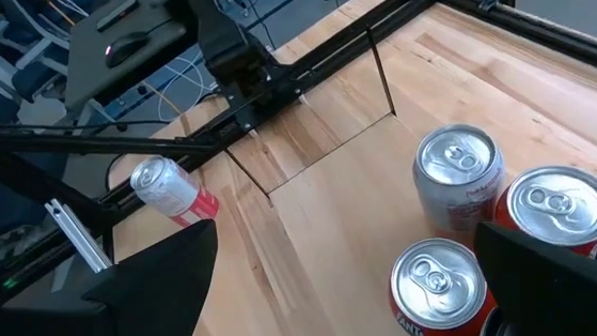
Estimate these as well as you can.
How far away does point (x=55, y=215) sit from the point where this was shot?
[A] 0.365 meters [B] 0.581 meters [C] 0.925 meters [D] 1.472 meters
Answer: B
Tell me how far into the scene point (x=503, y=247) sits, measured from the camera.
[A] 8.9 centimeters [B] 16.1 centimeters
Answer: A
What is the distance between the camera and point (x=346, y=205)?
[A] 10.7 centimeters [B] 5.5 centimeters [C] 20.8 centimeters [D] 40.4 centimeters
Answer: D
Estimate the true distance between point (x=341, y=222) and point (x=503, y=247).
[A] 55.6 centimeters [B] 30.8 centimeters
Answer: B
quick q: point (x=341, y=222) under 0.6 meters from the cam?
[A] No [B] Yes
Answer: B
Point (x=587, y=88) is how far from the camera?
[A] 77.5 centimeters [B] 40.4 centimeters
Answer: B
